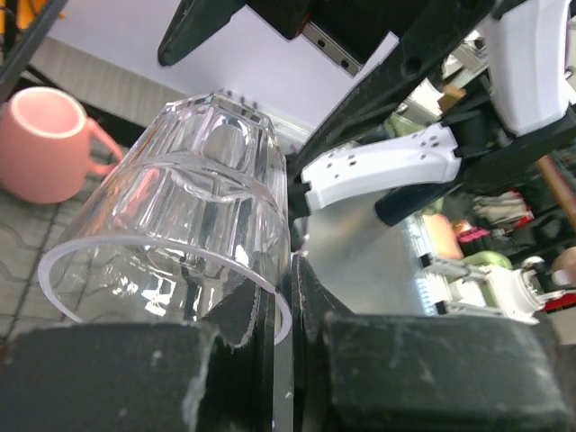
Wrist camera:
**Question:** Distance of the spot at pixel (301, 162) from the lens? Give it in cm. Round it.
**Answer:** 19 cm

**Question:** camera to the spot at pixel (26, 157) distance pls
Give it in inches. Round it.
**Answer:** 13 in

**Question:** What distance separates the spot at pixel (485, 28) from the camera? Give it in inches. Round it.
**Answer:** 12 in

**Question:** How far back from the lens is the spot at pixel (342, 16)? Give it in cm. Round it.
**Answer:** 21 cm

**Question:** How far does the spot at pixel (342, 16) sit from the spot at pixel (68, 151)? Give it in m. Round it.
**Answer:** 0.28 m

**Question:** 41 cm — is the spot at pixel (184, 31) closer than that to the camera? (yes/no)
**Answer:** yes

